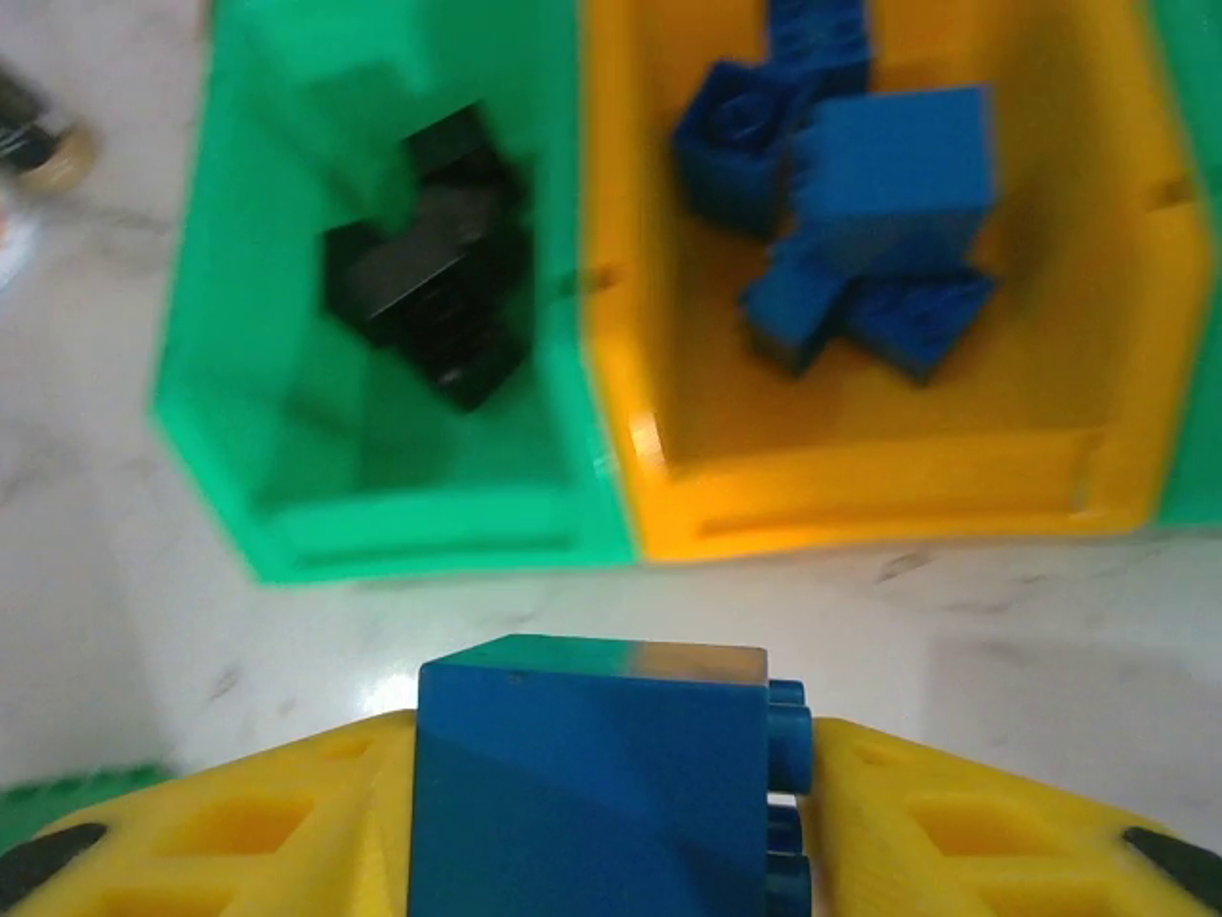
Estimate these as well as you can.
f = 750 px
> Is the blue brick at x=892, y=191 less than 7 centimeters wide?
yep
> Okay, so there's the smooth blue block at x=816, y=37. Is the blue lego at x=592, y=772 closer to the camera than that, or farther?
closer
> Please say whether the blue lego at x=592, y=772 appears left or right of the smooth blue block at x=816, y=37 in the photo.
left
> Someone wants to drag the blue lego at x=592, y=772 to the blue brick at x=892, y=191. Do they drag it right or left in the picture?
right
